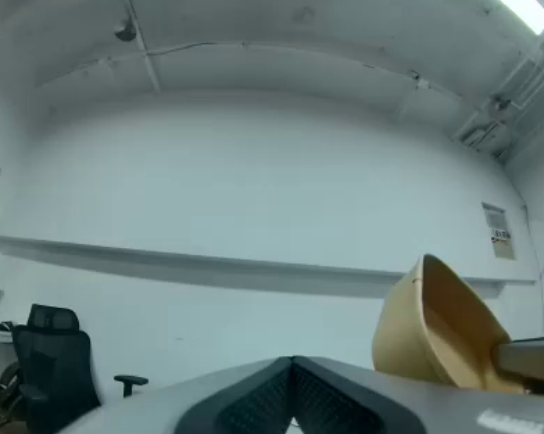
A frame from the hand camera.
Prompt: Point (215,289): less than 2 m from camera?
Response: Yes.

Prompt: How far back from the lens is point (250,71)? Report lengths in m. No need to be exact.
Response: 1.7 m.

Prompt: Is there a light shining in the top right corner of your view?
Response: Yes, a bright light is visible in the top right corner.

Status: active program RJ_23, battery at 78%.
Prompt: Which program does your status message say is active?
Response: The active program is RJ_23.

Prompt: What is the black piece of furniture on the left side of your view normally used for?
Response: Sitting on

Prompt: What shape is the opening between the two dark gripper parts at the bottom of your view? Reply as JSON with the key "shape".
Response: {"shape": "triangular"}

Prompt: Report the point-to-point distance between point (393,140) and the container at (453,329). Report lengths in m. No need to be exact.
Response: 1.9 m.

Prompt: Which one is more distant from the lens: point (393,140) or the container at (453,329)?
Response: Point (393,140).

